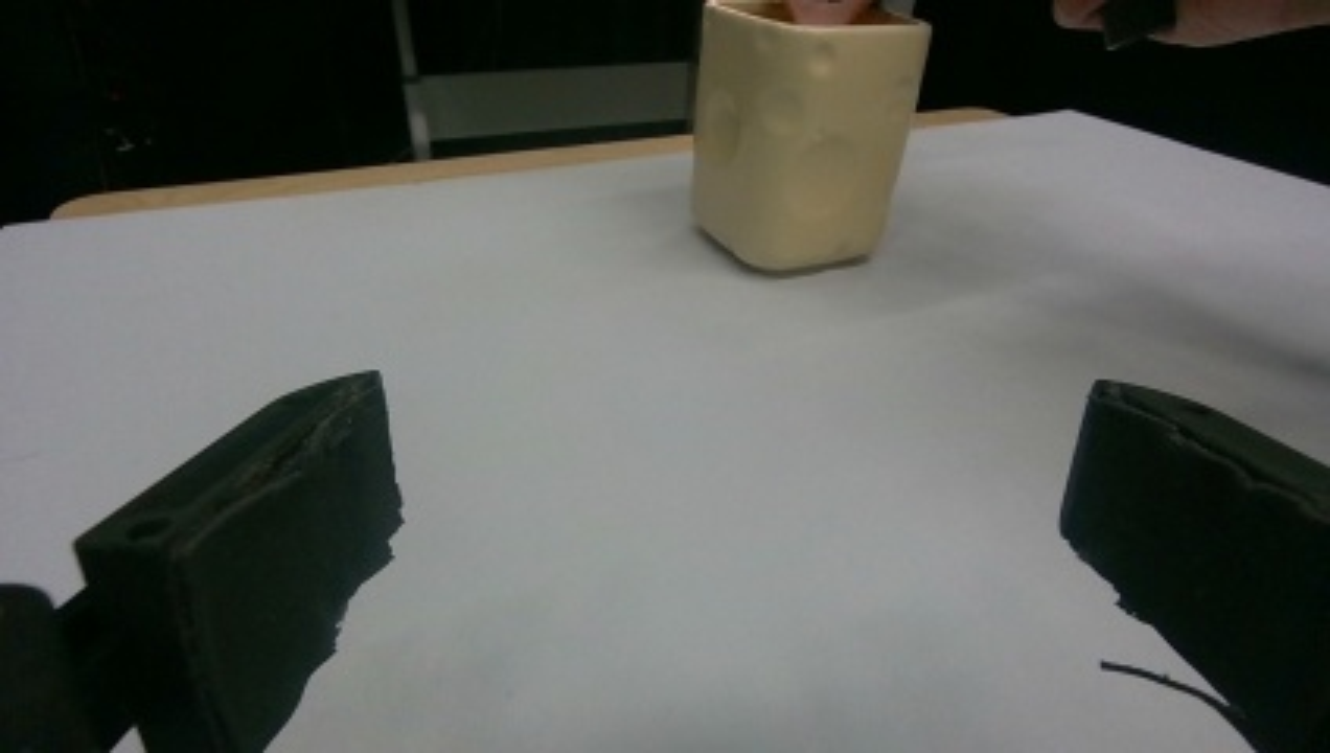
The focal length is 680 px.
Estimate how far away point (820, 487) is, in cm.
21.7
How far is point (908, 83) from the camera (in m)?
0.294
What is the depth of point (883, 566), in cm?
19.3
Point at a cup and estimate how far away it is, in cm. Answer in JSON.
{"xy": [807, 133], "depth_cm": 28.8}
